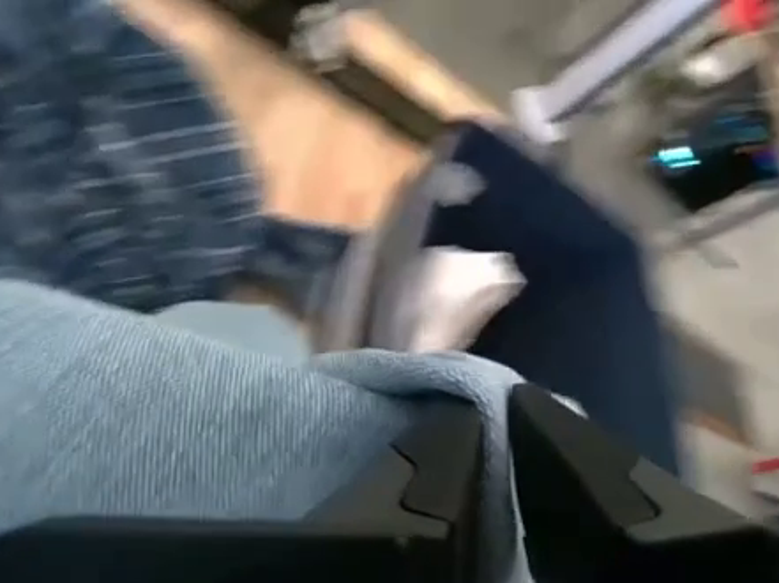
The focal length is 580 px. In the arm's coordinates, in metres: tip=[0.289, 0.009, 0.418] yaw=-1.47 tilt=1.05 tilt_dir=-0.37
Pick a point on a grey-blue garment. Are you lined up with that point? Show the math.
Grey-blue garment: at (465, 380)
Spot straight below the gripper: (74, 580)
Gap right in the picture ≈ -0.013 m, ignoring height (the point only appears right of the landing spot because of the viewpoint)
Gap up in the picture ≈ 0.001 m
Picture right, in the arm's axes = (cos(yaw), sin(yaw)) = (cos(-1.47), sin(-1.47)) = (0.101, -0.995)
Picture up, in the arm's axes = (-sin(yaw), cos(yaw)) = (0.995, 0.101)
Move = gap right × picture right + gap up × picture up = -0.013 × (0.101, -0.995) + 0.001 × (0.995, 0.101) = (0.000, 0.013) m
New position = tip + move = (0.289, 0.009) + (0.000, 0.013) = (0.289, 0.022) m
Length of the move = √(0.000² + 0.013²) = 0.013 m
Lined up (within 0.02 m)? 0.013 < 0.02, so yes
